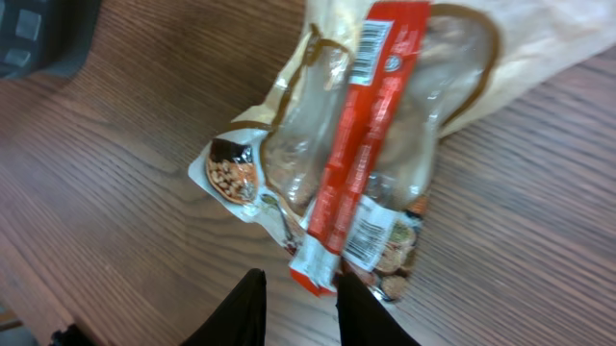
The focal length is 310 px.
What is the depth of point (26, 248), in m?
0.345
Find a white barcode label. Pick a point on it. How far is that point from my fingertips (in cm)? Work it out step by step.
Where the fingertips would meet: pixel (304, 286), depth ~ 9.5 cm
White barcode label: pixel (375, 32), depth ~ 15.3 cm
Forward = object depth - fingertip depth = 15.3 - 9.5 = 5.8 cm
Right of the fingertips ~ 3.5 cm
Down from the fingertips ~ -10.3 cm
Distance = sqrt(forward**2 + right**2 + down**2) = sqrt(5.8**2 + 3.5**2 + (-10.3)**2) = 12.3 cm
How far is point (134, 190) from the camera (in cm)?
27.3
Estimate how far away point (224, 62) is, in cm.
23.3
